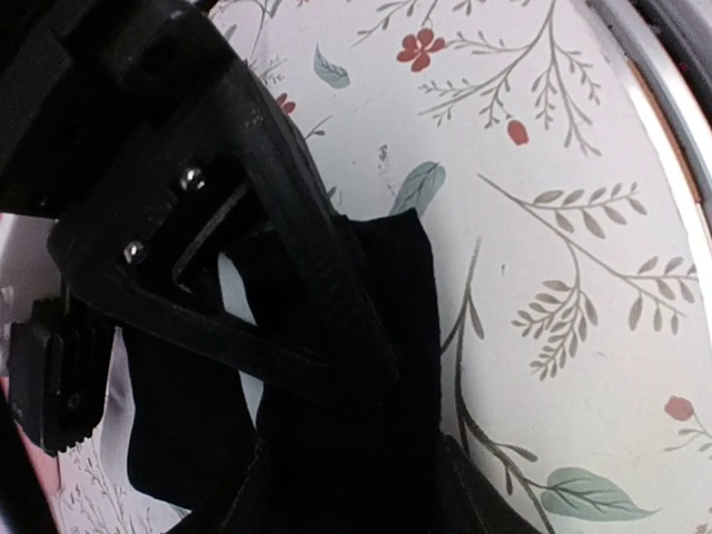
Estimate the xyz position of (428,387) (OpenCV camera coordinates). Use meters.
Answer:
(0.021, 0.034, 0.098)

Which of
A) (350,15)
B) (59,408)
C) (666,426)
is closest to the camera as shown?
(666,426)

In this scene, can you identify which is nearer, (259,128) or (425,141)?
(259,128)

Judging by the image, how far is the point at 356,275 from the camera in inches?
3.17

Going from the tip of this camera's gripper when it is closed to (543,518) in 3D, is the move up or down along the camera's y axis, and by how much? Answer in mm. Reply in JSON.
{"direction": "down", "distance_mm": 17}

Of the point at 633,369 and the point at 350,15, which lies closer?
the point at 633,369

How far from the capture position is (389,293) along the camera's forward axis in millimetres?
104

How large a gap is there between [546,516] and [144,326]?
113 millimetres

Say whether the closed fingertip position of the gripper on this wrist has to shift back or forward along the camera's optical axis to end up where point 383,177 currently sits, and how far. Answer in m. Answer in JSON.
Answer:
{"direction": "forward", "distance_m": 0.024}

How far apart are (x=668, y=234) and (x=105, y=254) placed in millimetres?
137

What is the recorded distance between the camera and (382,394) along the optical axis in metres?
0.084

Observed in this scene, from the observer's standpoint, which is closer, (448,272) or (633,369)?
(633,369)

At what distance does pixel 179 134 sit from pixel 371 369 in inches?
2.59

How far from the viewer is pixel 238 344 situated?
80 mm

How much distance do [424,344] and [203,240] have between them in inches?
2.51

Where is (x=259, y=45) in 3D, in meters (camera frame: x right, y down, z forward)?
(-0.046, -0.108, 0.164)

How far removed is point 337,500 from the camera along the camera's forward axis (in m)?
0.098

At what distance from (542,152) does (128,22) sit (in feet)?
0.334

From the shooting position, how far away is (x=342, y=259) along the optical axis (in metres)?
0.078

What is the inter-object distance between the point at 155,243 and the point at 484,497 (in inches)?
3.44

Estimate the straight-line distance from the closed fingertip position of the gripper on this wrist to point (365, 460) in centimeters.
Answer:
0.7

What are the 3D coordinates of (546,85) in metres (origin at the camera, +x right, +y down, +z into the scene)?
(0.058, -0.053, 0.095)

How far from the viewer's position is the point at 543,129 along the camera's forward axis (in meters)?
0.094

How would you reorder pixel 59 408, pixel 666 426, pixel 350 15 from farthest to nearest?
pixel 350 15 → pixel 59 408 → pixel 666 426

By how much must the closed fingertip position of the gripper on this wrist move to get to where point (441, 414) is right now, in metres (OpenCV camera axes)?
(0.024, -0.010, 0.003)

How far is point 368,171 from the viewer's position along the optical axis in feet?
0.396

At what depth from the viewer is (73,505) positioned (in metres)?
0.217
